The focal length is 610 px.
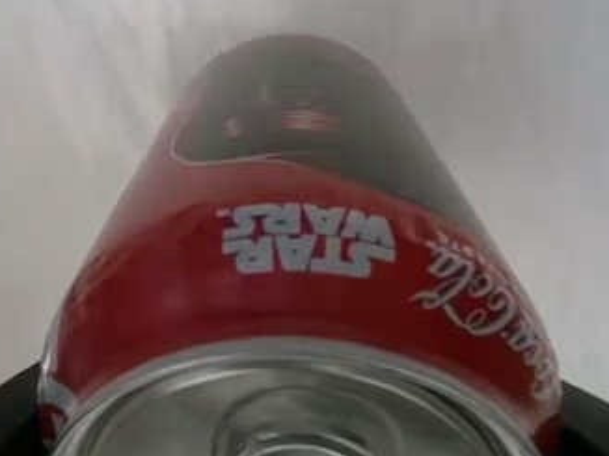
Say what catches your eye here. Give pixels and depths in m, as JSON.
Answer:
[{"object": "red Coca-Cola can", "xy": [304, 276], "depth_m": 0.061}]

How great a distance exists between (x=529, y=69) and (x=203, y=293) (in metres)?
0.138

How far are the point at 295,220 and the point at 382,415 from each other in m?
0.022

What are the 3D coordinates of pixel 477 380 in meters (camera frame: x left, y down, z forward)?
(-0.017, 0.015, 0.064)

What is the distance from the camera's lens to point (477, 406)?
6.4 cm

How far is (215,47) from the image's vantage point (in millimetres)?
170

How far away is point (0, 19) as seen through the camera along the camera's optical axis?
0.167 meters

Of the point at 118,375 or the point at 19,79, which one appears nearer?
the point at 118,375

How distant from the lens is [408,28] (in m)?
0.167

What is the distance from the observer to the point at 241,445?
6.3cm

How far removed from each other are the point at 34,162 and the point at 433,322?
0.522 feet

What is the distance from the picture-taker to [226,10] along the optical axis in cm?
16.6

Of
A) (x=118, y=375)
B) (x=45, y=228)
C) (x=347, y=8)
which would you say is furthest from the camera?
(x=45, y=228)

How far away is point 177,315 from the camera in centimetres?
5.9

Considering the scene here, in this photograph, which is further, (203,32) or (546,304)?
(546,304)

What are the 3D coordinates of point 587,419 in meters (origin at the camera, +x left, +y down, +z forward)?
(-0.034, 0.024, 0.079)

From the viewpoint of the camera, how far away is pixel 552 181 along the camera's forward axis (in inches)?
7.17

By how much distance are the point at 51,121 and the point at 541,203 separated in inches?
5.75
